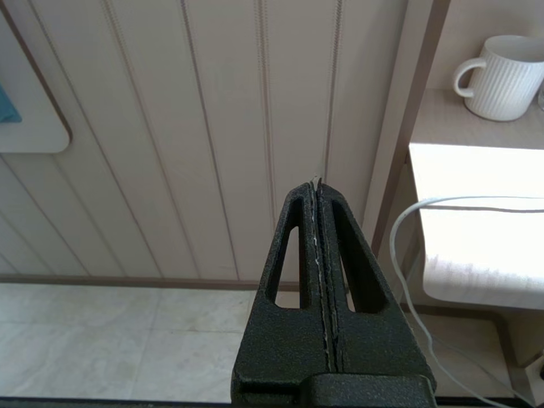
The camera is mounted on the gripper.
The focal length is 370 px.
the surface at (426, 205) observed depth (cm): 40.8
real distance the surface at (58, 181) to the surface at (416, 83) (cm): 74.1
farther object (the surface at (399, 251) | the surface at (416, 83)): surface at (399, 251)
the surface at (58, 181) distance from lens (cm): 79.9
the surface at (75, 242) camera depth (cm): 96.5
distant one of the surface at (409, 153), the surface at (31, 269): surface at (31, 269)
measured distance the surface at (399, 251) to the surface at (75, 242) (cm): 82.2
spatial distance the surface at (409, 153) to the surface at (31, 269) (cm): 109.9
